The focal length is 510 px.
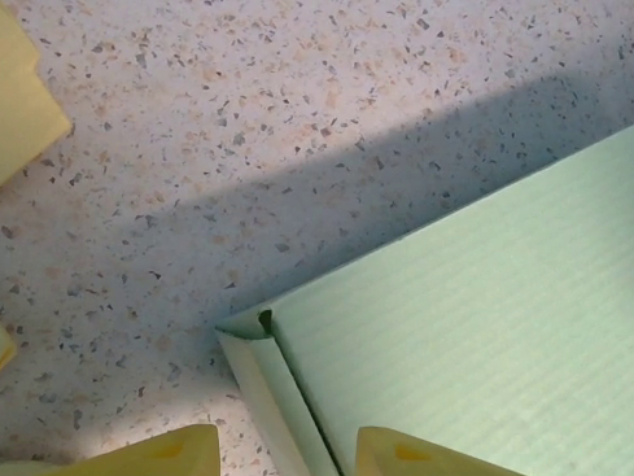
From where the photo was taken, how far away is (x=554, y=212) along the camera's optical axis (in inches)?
5.42

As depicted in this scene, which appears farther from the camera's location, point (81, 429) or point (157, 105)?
point (157, 105)

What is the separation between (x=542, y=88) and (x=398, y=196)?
0.267 feet

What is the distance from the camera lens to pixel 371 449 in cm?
7.9

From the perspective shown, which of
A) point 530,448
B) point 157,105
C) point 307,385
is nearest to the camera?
point 307,385

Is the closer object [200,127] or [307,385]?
[307,385]

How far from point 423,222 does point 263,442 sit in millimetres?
89

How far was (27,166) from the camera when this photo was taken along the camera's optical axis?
13.0 centimetres

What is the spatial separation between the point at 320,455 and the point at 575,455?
2.80 inches

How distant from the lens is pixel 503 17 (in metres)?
0.203

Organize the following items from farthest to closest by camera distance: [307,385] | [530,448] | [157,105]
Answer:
[157,105] → [530,448] → [307,385]

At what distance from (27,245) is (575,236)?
144 mm

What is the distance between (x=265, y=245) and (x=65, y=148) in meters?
0.062

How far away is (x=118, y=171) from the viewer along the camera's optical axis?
0.455 ft

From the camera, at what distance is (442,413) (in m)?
0.113

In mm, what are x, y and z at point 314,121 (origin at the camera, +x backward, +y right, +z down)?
(-165, -1, -37)

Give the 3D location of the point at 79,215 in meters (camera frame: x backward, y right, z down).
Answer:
(-0.133, -0.064, -0.006)

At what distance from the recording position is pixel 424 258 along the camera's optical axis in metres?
0.120

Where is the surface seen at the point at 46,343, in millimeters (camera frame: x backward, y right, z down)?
(-125, -71, 27)

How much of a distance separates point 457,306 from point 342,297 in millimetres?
29

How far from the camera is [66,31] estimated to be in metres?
0.139

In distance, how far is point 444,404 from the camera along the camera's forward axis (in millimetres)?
113

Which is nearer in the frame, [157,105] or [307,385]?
[307,385]
